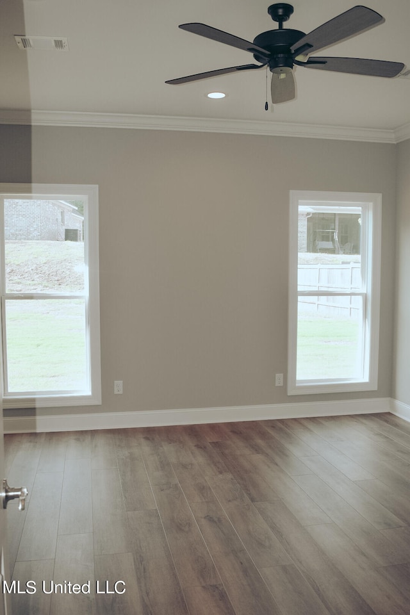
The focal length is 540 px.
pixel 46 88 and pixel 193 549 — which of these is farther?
pixel 46 88

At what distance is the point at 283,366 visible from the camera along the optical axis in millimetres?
5039

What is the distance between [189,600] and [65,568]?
2.09 feet

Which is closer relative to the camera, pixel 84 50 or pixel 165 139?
pixel 84 50

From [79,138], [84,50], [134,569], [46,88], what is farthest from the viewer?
[79,138]

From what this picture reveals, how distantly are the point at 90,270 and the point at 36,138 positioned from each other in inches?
46.1

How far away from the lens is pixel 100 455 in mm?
4098

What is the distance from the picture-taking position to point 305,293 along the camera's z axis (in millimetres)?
5125

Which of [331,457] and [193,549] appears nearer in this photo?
[193,549]

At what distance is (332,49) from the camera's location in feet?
10.5

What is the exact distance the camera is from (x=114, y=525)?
9.83ft

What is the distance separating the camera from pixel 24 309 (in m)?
4.64

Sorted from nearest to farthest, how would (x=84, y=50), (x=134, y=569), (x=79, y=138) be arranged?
(x=134, y=569)
(x=84, y=50)
(x=79, y=138)

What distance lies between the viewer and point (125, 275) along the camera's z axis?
4.69 meters

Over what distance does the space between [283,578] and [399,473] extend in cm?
160

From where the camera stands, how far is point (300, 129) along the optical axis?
16.0 ft

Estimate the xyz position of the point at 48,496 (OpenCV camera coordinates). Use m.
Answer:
(-0.98, 1.18, 3.38)

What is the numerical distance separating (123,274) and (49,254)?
0.66 m

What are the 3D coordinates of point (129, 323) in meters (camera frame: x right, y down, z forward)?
(-0.66, 0.14, 4.72)

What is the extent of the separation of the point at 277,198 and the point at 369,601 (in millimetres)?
3443

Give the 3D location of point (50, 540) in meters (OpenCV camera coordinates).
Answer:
(-0.80, 1.22, 2.83)

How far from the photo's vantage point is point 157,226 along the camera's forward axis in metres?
4.72

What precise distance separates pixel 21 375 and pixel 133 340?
100 cm
